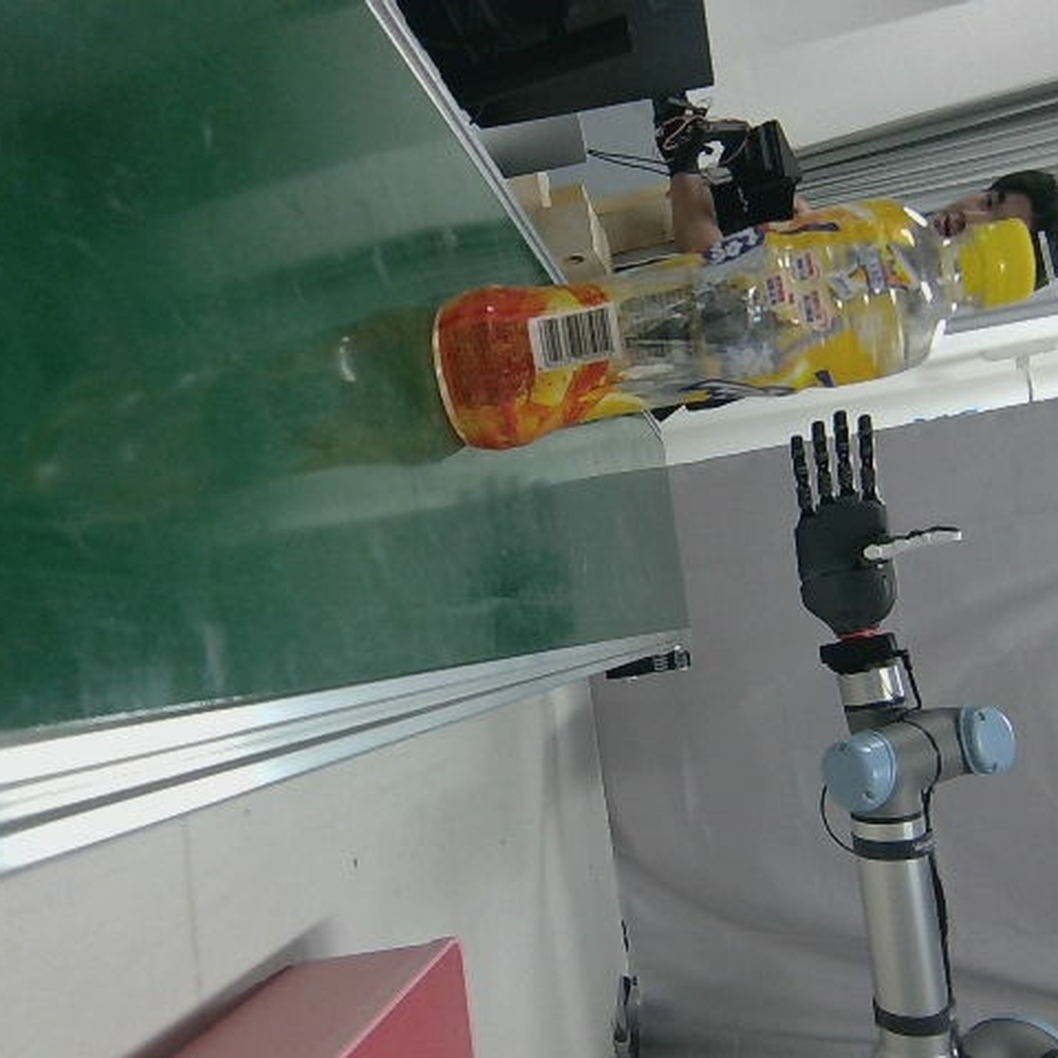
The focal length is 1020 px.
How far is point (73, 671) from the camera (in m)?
0.163
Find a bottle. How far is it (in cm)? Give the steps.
Location: (838, 296)
Edges: (720, 243), (750, 392)
Size in the image = √((750 − 720)² + (392 − 243)²) = 152 px
Real size ≈ 5.9 cm
Depth = focal length × real size ÷ size in the image = 1020 × 5.9 ÷ 152 = 39.6 cm
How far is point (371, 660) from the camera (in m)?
0.285
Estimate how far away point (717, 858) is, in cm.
156.8
